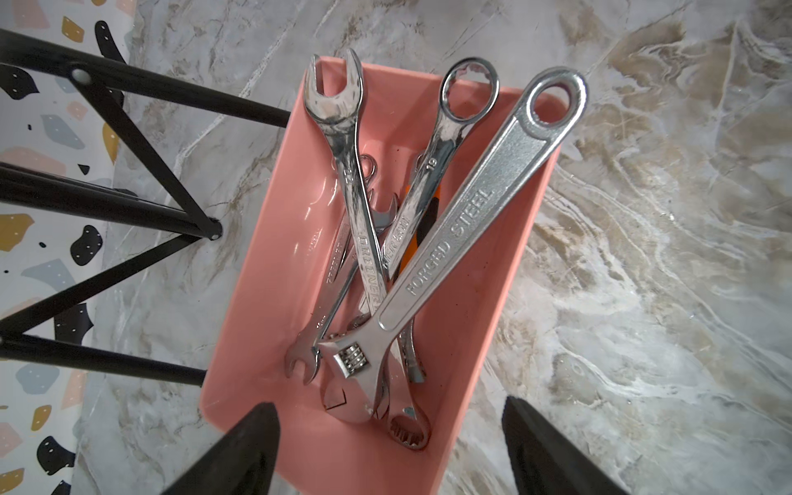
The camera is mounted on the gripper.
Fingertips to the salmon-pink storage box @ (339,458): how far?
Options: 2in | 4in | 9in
4in
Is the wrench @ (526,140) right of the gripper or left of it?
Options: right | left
right
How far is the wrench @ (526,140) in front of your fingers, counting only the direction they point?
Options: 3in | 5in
3in
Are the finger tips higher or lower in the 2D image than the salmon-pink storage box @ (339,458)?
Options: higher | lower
higher
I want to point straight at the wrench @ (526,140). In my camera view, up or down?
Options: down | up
up
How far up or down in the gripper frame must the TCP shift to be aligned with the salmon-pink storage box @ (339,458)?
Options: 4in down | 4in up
4in down
